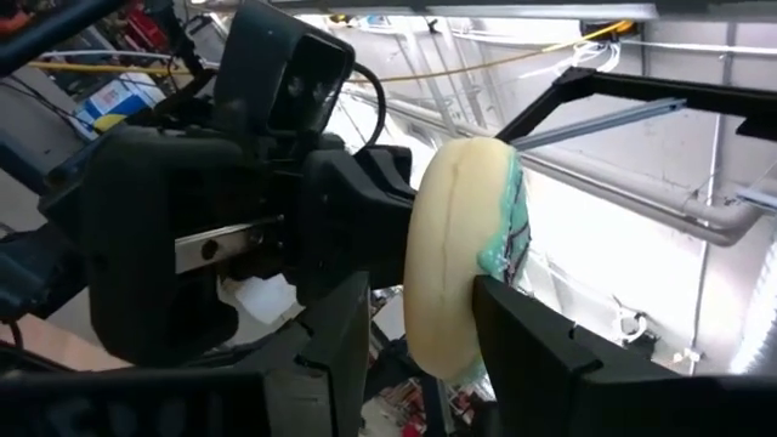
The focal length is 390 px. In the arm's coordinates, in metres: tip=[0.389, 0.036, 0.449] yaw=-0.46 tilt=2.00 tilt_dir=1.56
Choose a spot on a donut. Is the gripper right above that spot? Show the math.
Donut: pixel (455, 267)
Spot straight below the gripper: (428, 291)
Offset right in the image ≈ 0.002 m
Offset up in the image ≈ -0.004 m
Image right, in the arm's axes = (cos(yaw), sin(yaw)) = (cos(-0.46), sin(-0.46)) = (0.896, -0.444)
Image up, in the arm's axes = (-sin(yaw), cos(yaw)) = (0.444, 0.896)
Move = offset right × image right + offset up × image up = 0.002 × (0.896, -0.444) + (-0.004) × (0.444, 0.896) = (0.000, -0.004) m
Target = tip + move = (0.389, 0.036) + (0.000, -0.004) = (0.389, 0.032) m
Length of the move = √(0.000² + (-0.004)²) = 0.004 m
Lined up (within 0.02 m)? 0.004 < 0.02, so yes
